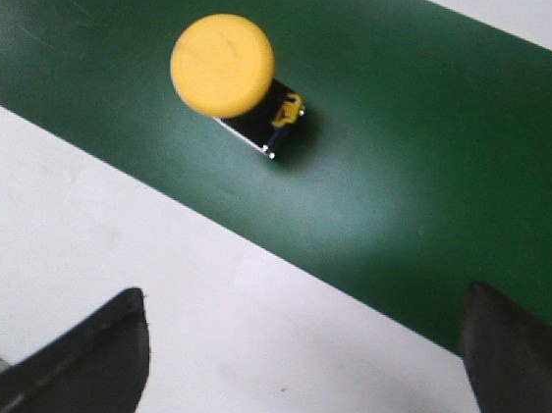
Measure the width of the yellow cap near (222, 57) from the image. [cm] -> 3.1 cm.
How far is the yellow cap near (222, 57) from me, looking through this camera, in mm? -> 145 mm.
